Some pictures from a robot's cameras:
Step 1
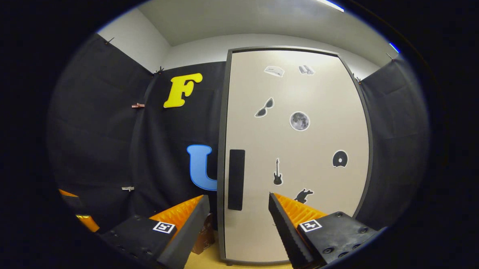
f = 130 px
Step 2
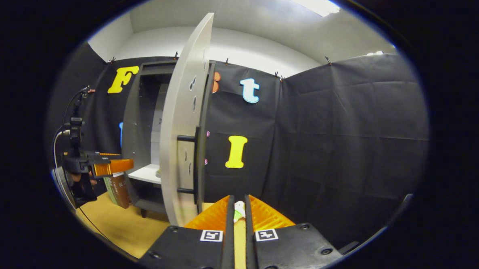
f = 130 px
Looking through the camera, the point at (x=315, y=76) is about 62.3 cm away.
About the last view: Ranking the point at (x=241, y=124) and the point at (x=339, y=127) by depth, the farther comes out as the point at (x=241, y=124).
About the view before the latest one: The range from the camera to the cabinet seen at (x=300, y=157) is 25.4 cm.
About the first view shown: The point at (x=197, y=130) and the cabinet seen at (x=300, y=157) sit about 70.6 cm from each other.
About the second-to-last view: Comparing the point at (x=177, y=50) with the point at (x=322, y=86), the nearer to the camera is the point at (x=322, y=86).
